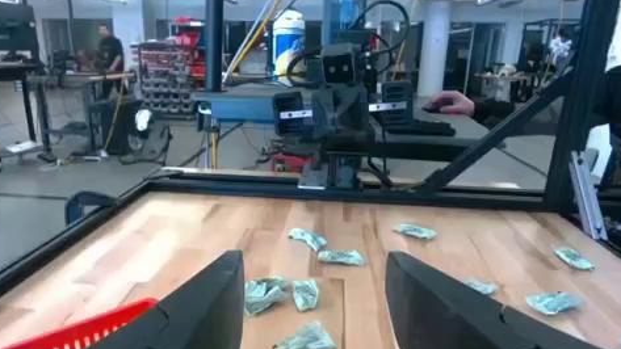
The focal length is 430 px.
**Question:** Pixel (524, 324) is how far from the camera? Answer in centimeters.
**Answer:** I'd estimate 6.9 centimeters.

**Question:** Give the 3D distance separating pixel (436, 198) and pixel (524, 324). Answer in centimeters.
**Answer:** 66.8 centimeters

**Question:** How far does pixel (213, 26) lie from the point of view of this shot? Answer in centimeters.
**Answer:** 104.7 centimeters or so.

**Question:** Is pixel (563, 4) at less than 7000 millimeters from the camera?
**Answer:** Yes

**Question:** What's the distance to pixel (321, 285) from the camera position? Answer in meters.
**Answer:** Looks like 0.471 meters.

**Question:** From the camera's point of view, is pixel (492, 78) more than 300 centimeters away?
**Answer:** Yes

